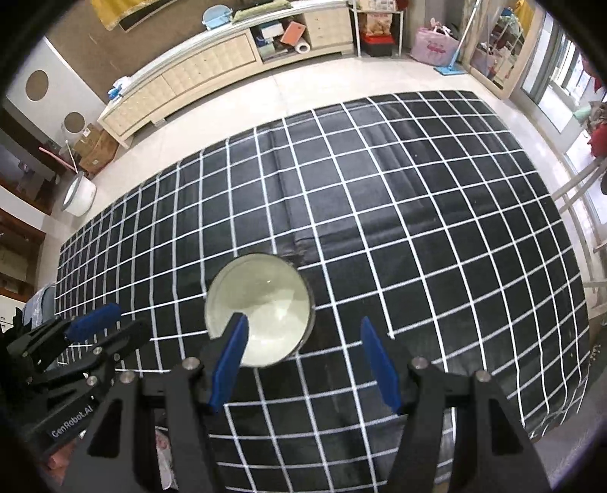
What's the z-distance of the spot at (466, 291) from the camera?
About 21 cm.

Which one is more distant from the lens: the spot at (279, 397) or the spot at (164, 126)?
The spot at (164, 126).

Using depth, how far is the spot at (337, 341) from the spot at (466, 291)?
About 16 cm.

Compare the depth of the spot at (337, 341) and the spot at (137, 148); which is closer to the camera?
The spot at (337, 341).

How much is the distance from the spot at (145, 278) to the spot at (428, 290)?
About 39 cm.

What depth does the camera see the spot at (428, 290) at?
About 22 cm.

